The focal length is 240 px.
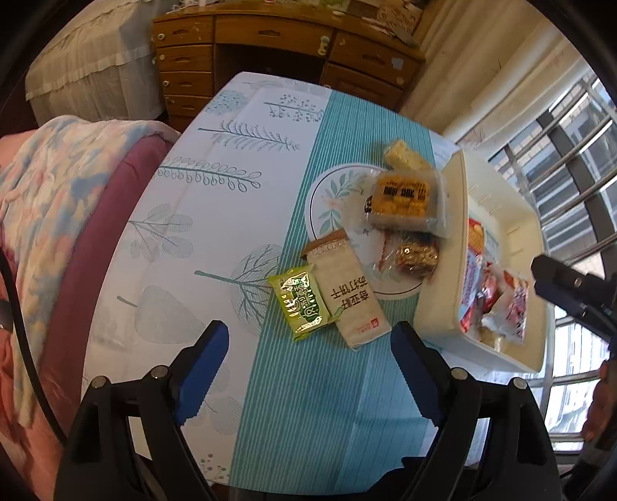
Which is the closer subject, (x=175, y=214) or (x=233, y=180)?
(x=175, y=214)

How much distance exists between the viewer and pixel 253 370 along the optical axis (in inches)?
8.66

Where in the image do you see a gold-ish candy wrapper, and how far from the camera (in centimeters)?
(417, 256), 27.0 centimeters

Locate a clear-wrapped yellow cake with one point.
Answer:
(405, 202)

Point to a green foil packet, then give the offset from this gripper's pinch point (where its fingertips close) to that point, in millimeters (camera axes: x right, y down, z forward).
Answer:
[303, 305], offset (-4, 8, 103)

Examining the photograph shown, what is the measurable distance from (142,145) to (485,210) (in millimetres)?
805

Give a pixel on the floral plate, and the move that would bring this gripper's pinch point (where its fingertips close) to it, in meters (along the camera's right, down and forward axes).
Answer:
[328,200], offset (0.028, -0.114, 0.175)

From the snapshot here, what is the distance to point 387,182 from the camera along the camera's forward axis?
29.0 centimetres

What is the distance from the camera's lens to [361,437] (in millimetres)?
214

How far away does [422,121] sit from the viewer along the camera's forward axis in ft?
1.628

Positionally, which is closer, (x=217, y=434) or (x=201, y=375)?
(x=201, y=375)

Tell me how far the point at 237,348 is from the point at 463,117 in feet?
2.022

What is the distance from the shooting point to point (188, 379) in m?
0.070

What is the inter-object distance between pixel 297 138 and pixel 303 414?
37.2cm

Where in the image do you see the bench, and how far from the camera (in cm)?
(309,405), 21.8 cm

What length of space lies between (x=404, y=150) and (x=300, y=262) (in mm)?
257

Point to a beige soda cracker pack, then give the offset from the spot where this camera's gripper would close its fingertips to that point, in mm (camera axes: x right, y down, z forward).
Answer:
(347, 293), offset (43, 0, 122)

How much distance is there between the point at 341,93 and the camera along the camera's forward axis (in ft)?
1.347

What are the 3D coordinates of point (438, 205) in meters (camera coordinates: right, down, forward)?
(0.154, -0.066, 0.244)

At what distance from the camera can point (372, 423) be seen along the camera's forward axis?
0.222 metres

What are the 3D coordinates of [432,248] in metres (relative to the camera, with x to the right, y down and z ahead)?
(0.157, -0.016, 0.269)

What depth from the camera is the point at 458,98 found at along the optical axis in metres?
0.366
